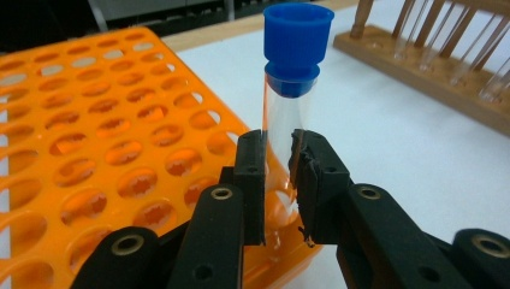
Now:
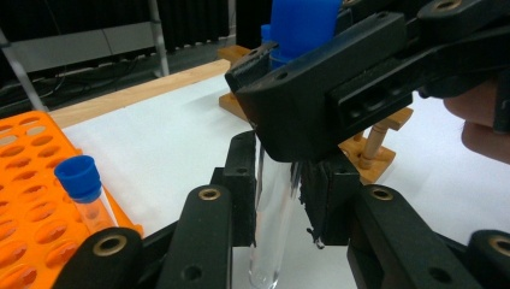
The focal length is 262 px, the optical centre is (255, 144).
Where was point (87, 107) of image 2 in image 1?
[177, 41]
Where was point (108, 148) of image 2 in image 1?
[211, 82]
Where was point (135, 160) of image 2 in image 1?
[243, 98]
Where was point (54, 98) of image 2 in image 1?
hidden
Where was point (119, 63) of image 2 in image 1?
[185, 18]
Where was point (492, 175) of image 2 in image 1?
out of view
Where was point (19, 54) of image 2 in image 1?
[100, 2]
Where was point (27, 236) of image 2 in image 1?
[155, 163]
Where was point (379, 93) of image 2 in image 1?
moved
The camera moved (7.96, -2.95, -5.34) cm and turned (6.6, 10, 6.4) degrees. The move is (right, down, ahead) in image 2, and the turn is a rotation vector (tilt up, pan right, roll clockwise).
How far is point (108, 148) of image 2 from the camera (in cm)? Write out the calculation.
Same point in image 1: (211, 82)
Lens distortion: small
Corrected for the turn = (211, 82) rotated by (-6.6, -10, -6.4) degrees = (158, 119)
Disparity in x = 158 − 108 = 50 px
Pixels from centre = 158 − 255 = -97 px
Depth = (focal length × move right − pixels from centre × move ahead) ÷ disparity = (262 × 7.96 − (-97) × (-5.34)) ÷ 50 = (2085.52 − 517.98) ÷ 50 = 1567.54 ÷ 50 = 31.4 cm
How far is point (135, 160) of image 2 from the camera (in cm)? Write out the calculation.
Same point in image 1: (243, 98)
Lens distortion: small
Corrected for the turn = (243, 98) rotated by (-6.6, -10, -6.4) degrees = (193, 132)
Disparity in x = 193 − 135 = 58 px
Pixels from centre = 193 − 255 = -62 px
Depth = (focal length × move right − pixels from centre × move ahead) ÷ disparity = (262 × 7.96 − (-62) × (-5.34)) ÷ 58 = (2085.52 − 331.08) ÷ 58 = 1754.44 ÷ 58 = 30.2 cm
